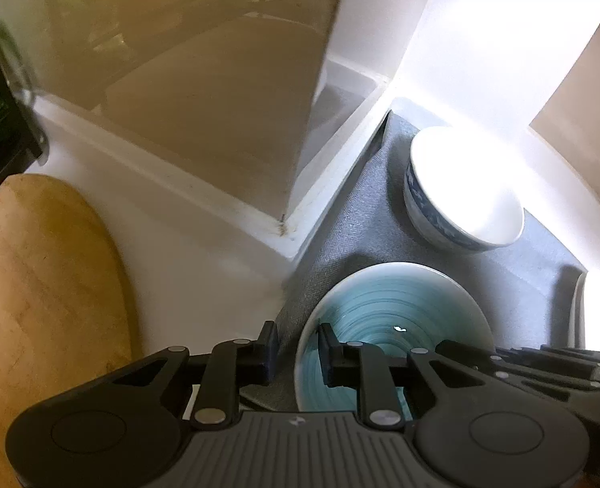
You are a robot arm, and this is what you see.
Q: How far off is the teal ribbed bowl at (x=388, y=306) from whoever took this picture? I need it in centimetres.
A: It's about 17.7 cm away.
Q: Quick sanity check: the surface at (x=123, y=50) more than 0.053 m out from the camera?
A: yes
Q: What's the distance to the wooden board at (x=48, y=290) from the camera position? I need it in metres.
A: Somewhere near 0.147 m.
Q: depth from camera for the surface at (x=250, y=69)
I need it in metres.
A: Roughly 0.091 m from the viewpoint.
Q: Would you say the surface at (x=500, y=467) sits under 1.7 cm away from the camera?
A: no
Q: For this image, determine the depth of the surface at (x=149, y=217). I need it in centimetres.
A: I'd say 20.2 cm.
